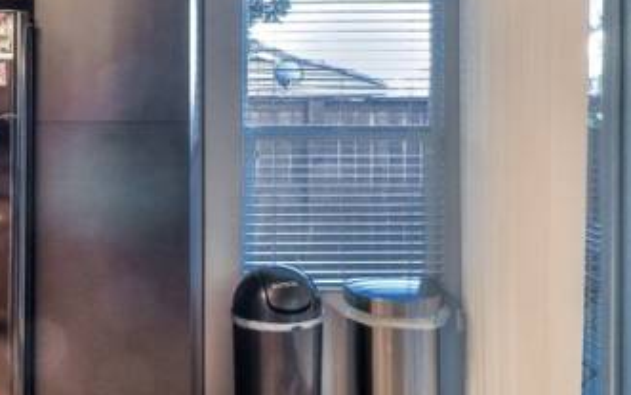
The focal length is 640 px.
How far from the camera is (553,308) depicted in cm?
220

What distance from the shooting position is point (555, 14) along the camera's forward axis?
7.03ft

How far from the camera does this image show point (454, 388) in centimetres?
327

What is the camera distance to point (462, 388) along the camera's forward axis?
10.6 feet

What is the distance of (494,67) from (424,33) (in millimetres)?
597

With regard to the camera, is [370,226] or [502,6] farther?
[370,226]

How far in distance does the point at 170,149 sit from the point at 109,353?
2.68 ft

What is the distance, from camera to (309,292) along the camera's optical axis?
279 cm

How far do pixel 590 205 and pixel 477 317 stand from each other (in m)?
0.80

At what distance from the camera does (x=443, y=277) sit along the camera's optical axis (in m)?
3.22

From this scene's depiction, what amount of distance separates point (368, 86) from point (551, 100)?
1091 millimetres

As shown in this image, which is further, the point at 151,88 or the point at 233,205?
the point at 233,205

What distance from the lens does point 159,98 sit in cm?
237

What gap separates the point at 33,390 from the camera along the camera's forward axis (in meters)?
2.37

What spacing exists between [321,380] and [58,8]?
6.58 feet

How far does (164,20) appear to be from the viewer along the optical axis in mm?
2352

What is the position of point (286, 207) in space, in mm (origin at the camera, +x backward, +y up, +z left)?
(-3131, -39, 161)

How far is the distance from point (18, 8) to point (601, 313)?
2351mm

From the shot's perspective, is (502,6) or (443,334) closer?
(502,6)

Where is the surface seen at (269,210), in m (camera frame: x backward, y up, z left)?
(-3.12, -0.06, 0.24)

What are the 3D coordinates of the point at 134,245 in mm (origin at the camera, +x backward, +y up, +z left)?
(-2410, -181, 710)
